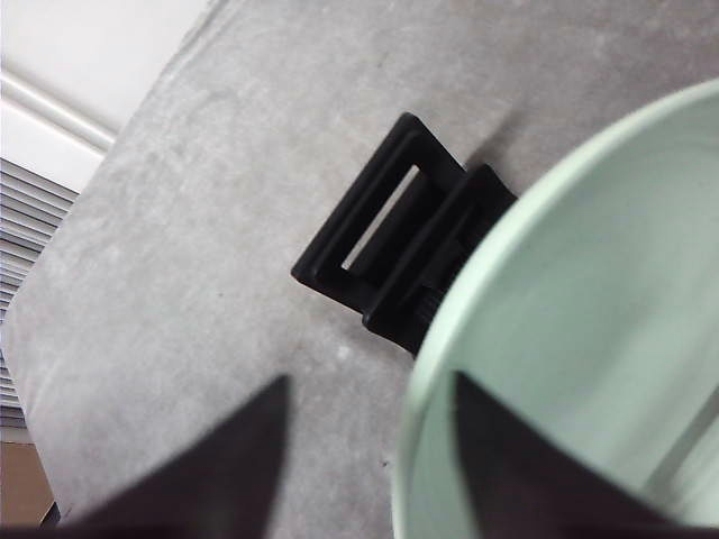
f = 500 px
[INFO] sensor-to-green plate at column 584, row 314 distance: 15.2 centimetres
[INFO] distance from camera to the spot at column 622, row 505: 7.0 centimetres
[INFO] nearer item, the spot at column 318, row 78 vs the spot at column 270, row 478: The spot at column 270, row 478
